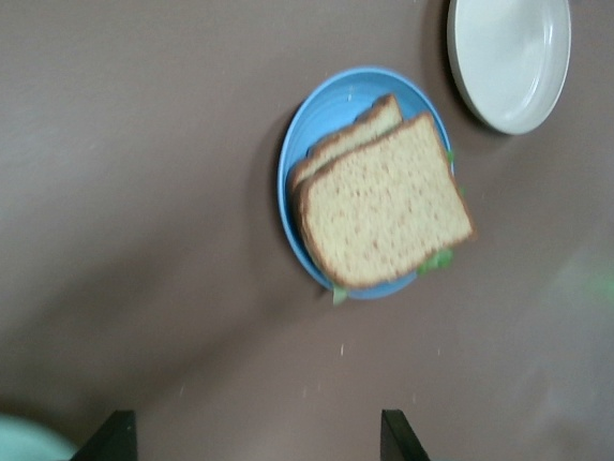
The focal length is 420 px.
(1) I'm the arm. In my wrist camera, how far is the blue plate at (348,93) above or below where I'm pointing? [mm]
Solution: 194 millimetres up
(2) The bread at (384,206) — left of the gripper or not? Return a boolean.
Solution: False
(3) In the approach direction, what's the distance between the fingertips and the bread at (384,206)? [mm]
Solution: ~194 millimetres
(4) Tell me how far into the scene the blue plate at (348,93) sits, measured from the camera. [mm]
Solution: ~371 millimetres
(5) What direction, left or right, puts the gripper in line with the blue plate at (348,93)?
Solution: Right
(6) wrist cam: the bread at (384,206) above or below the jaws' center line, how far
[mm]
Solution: 92 millimetres up
